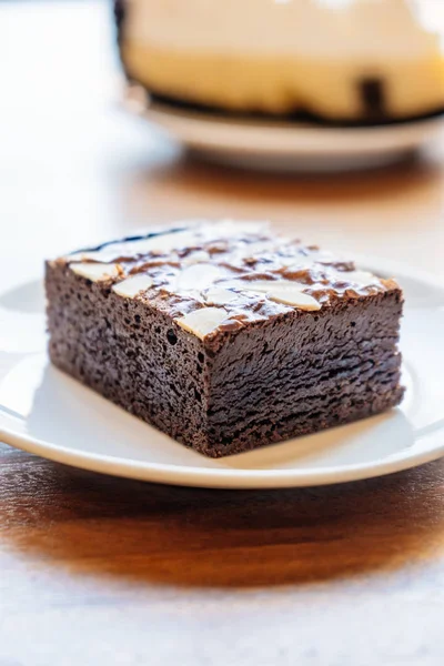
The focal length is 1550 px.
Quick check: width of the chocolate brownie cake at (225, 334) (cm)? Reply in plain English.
roughly 5.5 cm
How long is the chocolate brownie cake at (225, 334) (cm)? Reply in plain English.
I'd say 8.3 cm.
